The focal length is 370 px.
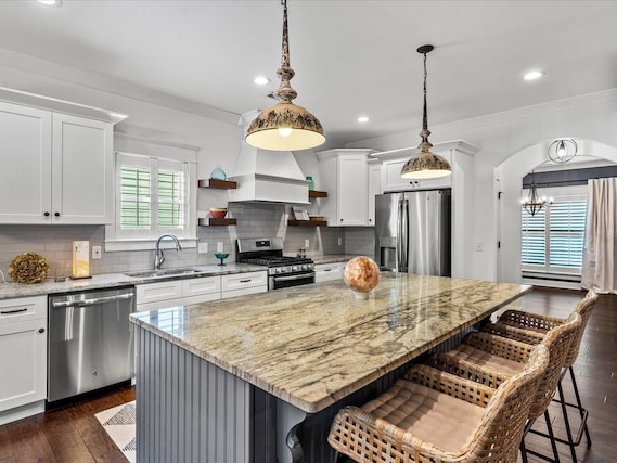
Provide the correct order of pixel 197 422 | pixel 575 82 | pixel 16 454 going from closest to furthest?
pixel 197 422 → pixel 16 454 → pixel 575 82

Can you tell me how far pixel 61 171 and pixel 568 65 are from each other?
4316 millimetres

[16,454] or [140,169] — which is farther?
[140,169]

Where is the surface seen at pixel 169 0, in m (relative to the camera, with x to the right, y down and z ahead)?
(-0.84, -1.39, 2.20)

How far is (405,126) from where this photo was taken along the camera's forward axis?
502 cm

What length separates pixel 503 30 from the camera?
2.63m

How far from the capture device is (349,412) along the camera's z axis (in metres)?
1.20

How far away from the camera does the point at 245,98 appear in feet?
12.7

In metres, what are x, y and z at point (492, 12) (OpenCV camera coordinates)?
(1.19, -1.41, 2.40)

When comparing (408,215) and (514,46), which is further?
(408,215)

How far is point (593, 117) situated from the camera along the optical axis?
3.91 metres

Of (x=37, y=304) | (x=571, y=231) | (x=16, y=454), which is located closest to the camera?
(x=16, y=454)

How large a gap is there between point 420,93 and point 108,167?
10.1ft

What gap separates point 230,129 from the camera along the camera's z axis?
14.5 feet

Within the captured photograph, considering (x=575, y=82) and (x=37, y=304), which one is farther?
(x=575, y=82)

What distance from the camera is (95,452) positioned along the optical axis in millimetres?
2140

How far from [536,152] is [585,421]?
4.61m

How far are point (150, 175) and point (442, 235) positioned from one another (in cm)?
349

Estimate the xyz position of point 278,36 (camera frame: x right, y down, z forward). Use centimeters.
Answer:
(-22, -140, 263)

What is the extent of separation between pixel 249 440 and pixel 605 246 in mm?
8816

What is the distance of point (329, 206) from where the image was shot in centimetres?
547

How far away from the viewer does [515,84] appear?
3593 mm

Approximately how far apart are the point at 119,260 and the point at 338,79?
2699 millimetres
